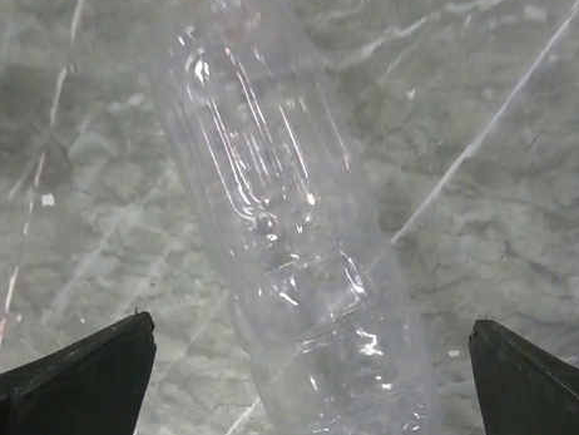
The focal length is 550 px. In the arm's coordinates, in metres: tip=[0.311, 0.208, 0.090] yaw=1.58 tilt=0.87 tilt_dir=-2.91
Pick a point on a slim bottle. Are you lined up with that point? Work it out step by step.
Slim bottle: at (326, 319)
Spot straight below the gripper: (367, 299)
Error right in the image ≈ -0.018 m
Error up in the image ≈ -0.009 m
Image right, in the arm's axes = (cos(yaw), sin(yaw)) = (cos(1.58), sin(1.58)) = (-0.009, 1.000)
Image up, in the arm's axes = (-sin(yaw), cos(yaw)) = (-1.000, -0.009)
Move = error right · image right + error up · image up = -0.018 · (-0.009, 1.000) + (-0.009) · (-1.000, -0.009) = (0.009, -0.018) m
New position = tip + move = (0.311, 0.208) + (0.009, -0.018) = (0.320, 0.190) m
Length of the move = √(0.009² + (-0.018)²) = 0.02012 m
Lined up (within 0.02 m)? 0.02012 ≥ 0.02, so no
